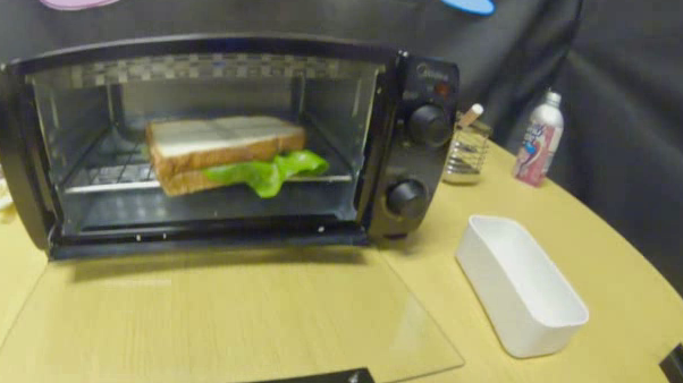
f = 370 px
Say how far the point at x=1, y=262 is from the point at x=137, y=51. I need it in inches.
9.6
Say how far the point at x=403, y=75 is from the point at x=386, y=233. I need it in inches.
6.1
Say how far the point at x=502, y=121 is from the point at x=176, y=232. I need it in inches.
37.5
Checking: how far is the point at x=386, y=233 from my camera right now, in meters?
0.324
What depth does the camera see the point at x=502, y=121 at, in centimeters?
96.6
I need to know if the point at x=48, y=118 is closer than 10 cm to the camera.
No.
